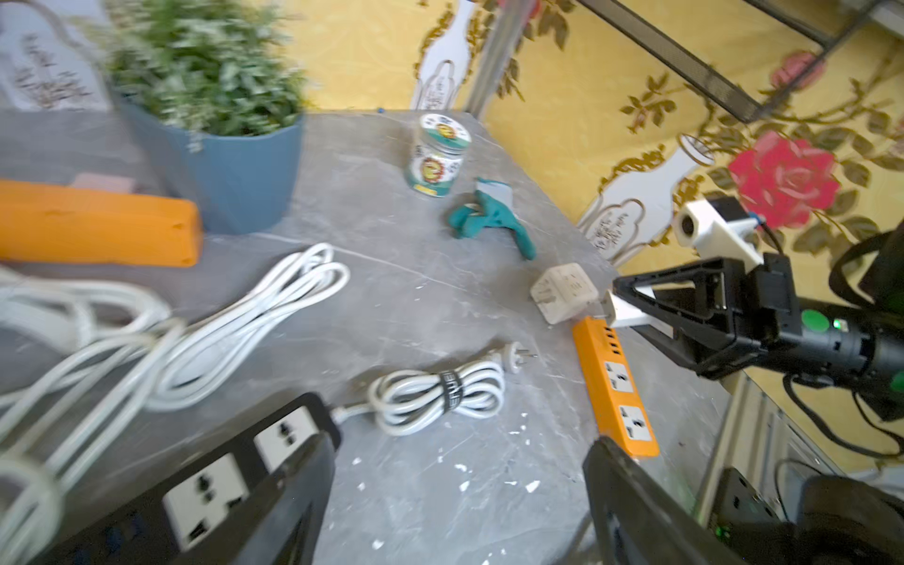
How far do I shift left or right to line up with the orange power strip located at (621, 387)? Right: 19.9 cm
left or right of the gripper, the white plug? Right
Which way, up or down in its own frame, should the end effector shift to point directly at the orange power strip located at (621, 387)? Down
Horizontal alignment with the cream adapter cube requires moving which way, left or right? Right
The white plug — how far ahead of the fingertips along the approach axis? Approximately 14.1 cm
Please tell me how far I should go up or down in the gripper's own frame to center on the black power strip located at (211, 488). Down: 11.2 cm
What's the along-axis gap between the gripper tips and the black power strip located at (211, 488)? Approximately 5.6 cm
